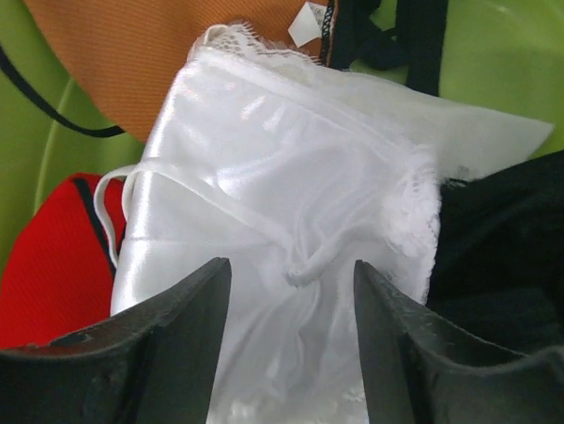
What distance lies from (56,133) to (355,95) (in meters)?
0.147

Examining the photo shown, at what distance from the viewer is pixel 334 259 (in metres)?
0.137

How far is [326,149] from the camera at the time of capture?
0.137m

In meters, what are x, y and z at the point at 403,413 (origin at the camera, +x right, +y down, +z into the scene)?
(0.021, 0.034, 0.066)

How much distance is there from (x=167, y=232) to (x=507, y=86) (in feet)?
0.580

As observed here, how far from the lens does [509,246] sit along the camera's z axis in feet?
0.460

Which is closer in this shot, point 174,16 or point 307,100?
point 307,100

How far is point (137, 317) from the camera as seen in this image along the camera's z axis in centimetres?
9.3

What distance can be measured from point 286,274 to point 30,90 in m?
0.141

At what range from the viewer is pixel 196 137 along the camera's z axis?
14.8cm

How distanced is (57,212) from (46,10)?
82 mm

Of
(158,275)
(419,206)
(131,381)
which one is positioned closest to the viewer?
(131,381)

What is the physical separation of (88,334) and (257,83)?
9.7 cm

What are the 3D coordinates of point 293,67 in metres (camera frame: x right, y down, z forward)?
(0.004, -0.053, 0.150)

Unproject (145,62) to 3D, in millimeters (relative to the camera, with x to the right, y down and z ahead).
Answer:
(-61, -68, 189)

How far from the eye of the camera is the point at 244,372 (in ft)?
0.461

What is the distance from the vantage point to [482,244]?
137 millimetres

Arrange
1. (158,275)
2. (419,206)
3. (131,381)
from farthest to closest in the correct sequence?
(158,275) → (419,206) → (131,381)

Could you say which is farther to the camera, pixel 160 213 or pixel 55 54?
pixel 55 54

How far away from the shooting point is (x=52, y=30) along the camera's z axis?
0.174m

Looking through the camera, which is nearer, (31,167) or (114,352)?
(114,352)

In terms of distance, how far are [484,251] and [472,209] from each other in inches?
0.77

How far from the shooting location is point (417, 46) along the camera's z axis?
0.195 metres
